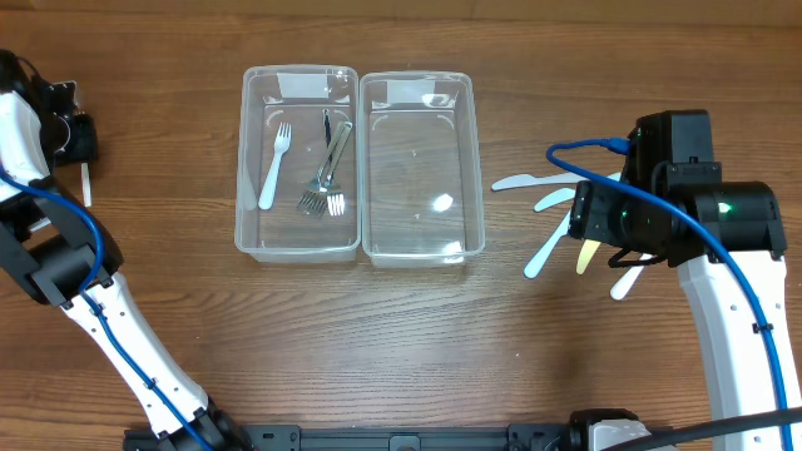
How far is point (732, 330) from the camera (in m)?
0.42
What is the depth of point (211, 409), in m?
0.70
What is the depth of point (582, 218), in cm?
64.8
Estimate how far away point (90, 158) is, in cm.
88.8
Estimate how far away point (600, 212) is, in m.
0.63
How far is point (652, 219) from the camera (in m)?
0.49
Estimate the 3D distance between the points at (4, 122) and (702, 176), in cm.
73.5
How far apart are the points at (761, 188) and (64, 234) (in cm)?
65.5
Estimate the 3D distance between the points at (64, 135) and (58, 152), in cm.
3.0
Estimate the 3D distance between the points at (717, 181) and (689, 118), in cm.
6.1
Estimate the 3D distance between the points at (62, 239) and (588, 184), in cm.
58.2
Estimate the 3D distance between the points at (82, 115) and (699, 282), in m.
0.86
